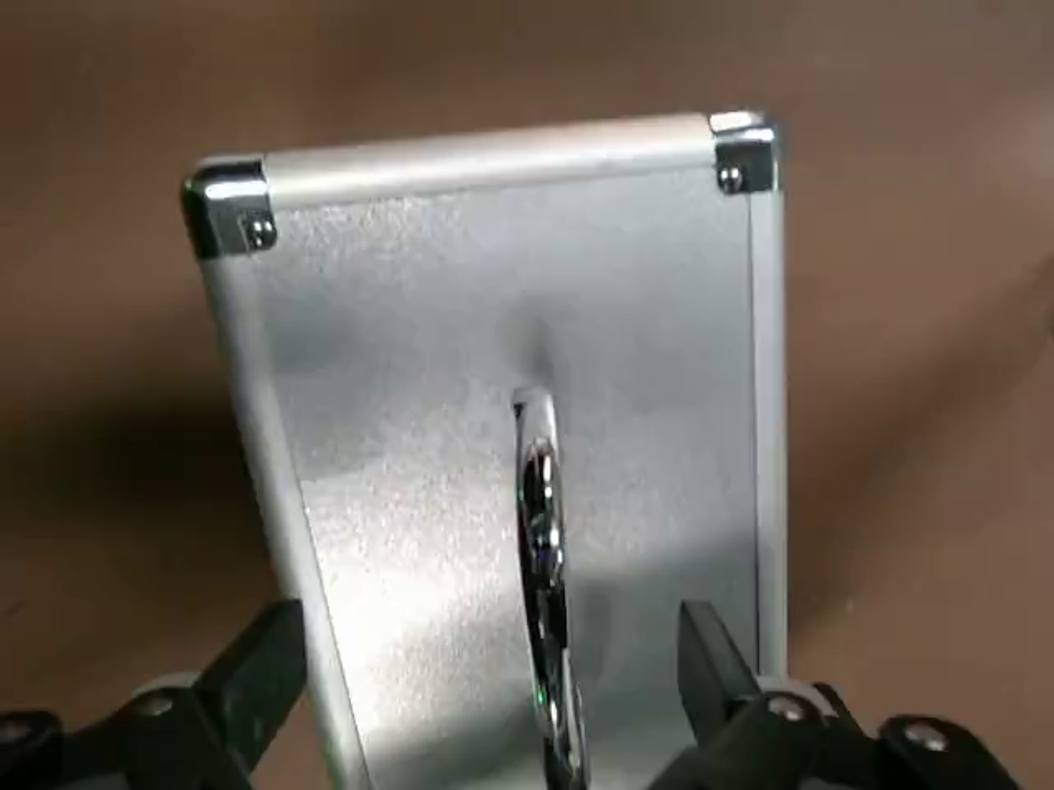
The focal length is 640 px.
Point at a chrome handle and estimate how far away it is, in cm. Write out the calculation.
Pixel: (542, 566)
Edges: (522, 591), (566, 587)
Apparent size = √((566 - 522)² + (591 - 587)²) = 44 px
Actual size ≈ 1.1 cm
Depth = focal length × actual size / apparent size = 640 × 1.1 / 44 = 16.0 cm
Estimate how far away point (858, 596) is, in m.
0.40
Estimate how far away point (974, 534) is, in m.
0.40
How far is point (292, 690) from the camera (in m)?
0.13
